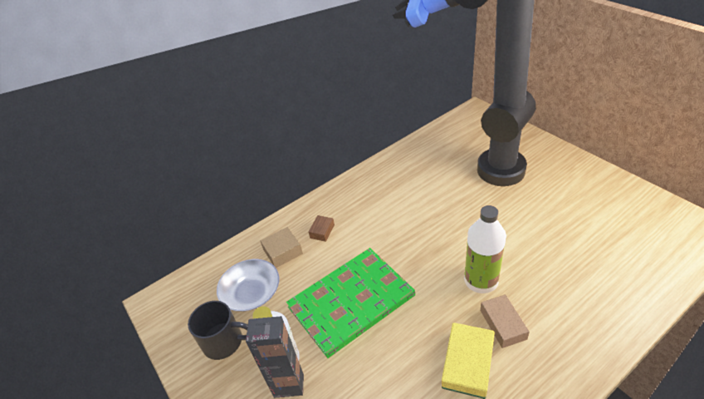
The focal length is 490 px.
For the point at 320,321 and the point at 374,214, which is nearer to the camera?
the point at 320,321

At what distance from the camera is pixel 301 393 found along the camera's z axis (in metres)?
0.827

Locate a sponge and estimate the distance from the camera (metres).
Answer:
(468, 361), 0.813 metres

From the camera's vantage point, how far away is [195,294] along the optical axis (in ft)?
3.326

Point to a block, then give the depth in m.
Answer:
[321, 228], 1.079 m

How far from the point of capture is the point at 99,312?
1990mm

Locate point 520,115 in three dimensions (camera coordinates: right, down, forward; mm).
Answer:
(351, -176, 1018)

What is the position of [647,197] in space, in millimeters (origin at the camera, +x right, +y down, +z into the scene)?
(648, -5, 1069)

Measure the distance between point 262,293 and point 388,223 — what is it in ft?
1.037

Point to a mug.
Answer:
(211, 324)

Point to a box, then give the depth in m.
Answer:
(275,356), 0.737 m

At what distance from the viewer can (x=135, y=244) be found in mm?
2248

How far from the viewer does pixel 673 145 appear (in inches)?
39.88

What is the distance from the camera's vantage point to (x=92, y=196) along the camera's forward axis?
2.538 meters

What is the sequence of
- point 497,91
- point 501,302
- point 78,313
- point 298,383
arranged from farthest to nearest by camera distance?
point 78,313 > point 497,91 > point 501,302 > point 298,383

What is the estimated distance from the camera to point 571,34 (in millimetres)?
1076

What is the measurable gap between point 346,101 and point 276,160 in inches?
24.65

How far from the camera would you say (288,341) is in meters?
0.760

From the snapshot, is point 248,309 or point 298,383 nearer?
point 298,383

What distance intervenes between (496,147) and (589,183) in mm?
236

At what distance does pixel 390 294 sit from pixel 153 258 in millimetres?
1566
